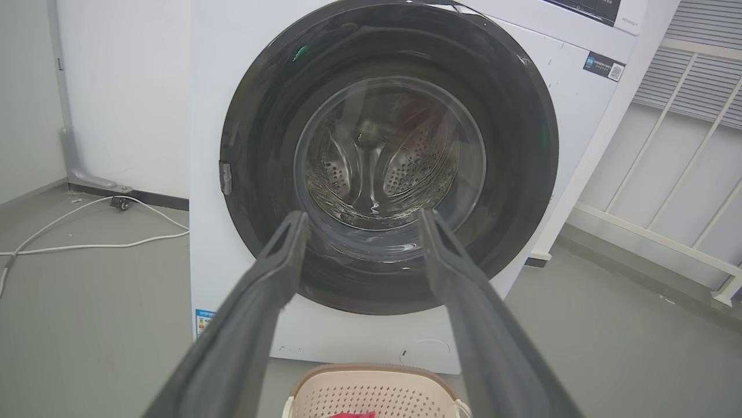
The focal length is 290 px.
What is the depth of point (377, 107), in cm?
43.0
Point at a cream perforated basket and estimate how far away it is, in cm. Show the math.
Position in the image: (324, 382)
Opposite edges: (292, 390), (453, 390)
Apparent size = 453 - 292 = 161 px
Real size ≈ 28.4 cm
Distance from the camera = focal length · real size / apparent size = 290 · 28.4 / 161 = 51.2 cm
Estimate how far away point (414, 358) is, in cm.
65.0
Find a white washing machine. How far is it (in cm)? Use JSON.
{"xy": [579, 105], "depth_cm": 42.1}
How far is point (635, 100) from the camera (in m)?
1.43
